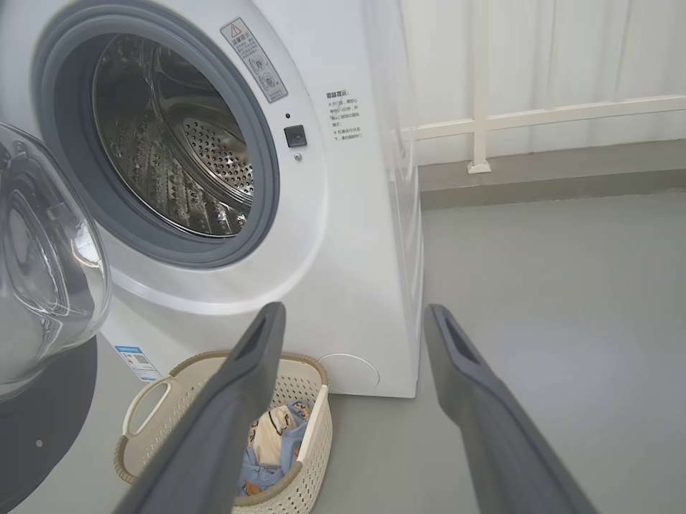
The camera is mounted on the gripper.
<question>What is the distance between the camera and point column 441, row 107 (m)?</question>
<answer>1.045 m.</answer>
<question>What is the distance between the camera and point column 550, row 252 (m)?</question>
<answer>0.837 m.</answer>
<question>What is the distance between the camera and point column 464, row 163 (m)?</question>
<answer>1.153 m.</answer>
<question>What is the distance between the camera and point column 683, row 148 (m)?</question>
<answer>0.991 m.</answer>
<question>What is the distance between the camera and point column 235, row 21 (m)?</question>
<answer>0.316 m.</answer>
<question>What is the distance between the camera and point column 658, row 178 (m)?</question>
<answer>0.963 m.</answer>
